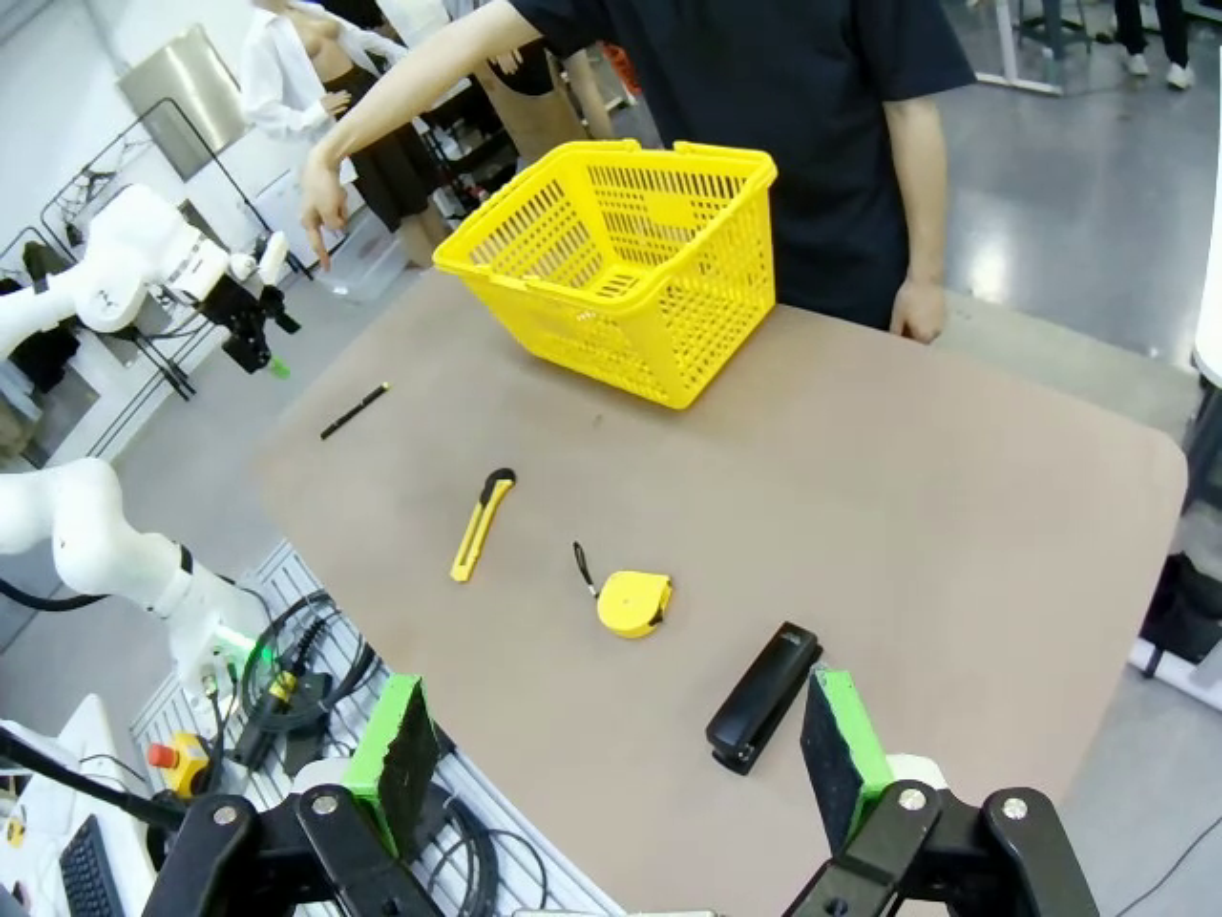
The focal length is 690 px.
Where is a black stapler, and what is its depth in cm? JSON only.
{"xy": [749, 717], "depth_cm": 46.8}
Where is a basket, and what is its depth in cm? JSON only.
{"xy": [621, 256], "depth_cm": 93.7}
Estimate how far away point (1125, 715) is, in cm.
106.0
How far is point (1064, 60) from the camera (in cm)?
255.4
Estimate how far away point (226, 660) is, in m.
0.924
